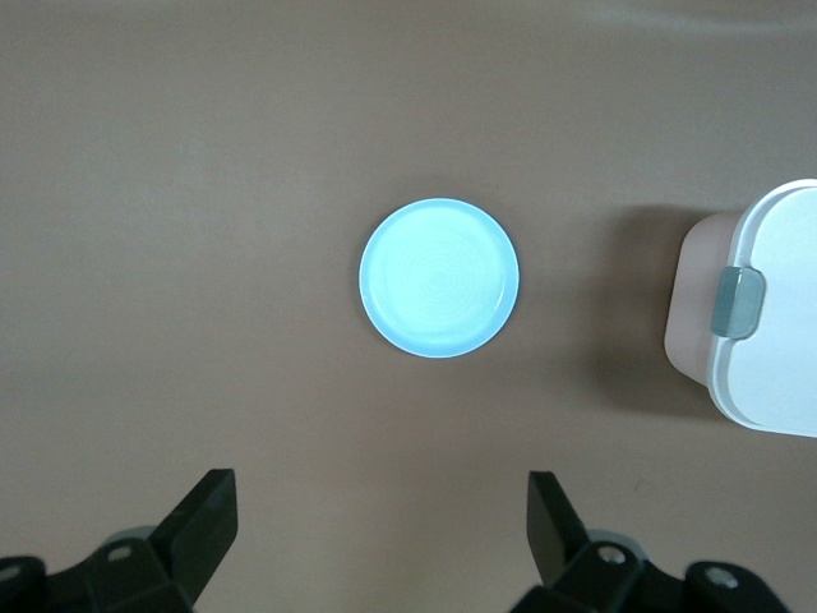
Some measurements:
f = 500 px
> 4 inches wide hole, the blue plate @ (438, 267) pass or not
no
